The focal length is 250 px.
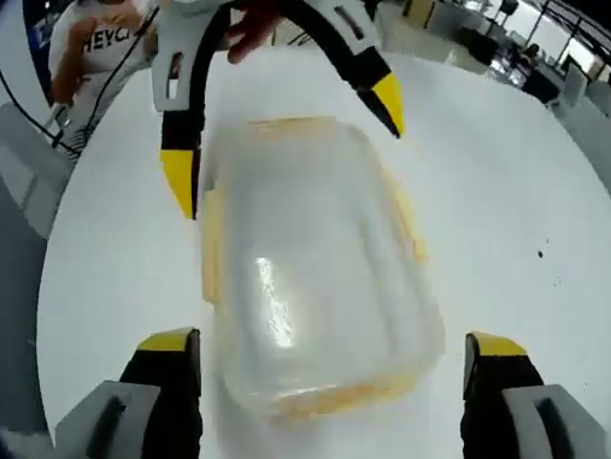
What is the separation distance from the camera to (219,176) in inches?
9.32

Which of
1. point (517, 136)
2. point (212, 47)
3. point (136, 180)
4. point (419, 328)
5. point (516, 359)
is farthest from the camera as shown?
point (517, 136)

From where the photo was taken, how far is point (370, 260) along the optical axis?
7.98 inches

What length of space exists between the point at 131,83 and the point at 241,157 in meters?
0.357

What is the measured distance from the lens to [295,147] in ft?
0.860

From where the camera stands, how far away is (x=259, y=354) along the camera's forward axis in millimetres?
162

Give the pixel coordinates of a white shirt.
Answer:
(100, 39)

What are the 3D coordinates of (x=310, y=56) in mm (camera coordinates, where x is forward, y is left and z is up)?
(396, -2, 321)

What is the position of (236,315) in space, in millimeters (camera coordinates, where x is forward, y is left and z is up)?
(176, 51, -62)

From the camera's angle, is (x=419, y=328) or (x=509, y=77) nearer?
(x=419, y=328)

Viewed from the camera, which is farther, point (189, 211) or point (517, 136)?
point (517, 136)

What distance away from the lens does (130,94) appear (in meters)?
0.327

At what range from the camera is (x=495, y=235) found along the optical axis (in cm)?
22.3

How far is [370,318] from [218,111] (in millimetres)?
293

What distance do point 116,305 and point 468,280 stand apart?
0.311m

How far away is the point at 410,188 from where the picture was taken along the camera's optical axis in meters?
0.244

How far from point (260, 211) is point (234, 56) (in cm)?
13.1

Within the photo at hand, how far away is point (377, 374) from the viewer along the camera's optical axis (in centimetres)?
15.8

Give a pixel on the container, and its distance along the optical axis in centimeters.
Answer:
[311,280], 19.2 centimeters
